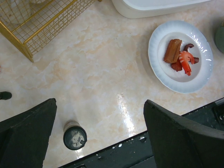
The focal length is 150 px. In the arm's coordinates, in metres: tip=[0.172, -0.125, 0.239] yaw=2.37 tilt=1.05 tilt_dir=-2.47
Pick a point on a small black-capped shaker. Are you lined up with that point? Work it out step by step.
Small black-capped shaker: pixel (75, 134)
Spot straight below the gripper: (77, 107)
Error right in the picture: about -0.011 m
Error up in the picture: about -0.049 m
Picture right, in the arm's axes = (cos(yaw), sin(yaw)) = (cos(2.37), sin(2.37)) = (-0.717, 0.697)
Picture up, in the arm's axes = (-sin(yaw), cos(yaw)) = (-0.697, -0.717)
Move = error right * picture right + error up * picture up = -0.011 * (-0.717, 0.697) + (-0.049) * (-0.697, -0.717) = (0.042, 0.027) m
New position = tip + move = (0.172, -0.125) + (0.042, 0.027) = (0.214, -0.098) m
Length of the move = sqrt(0.042^2 + 0.027^2) = 0.050 m
Lined up (within 0.02 m)? 0.050 >= 0.02, so no
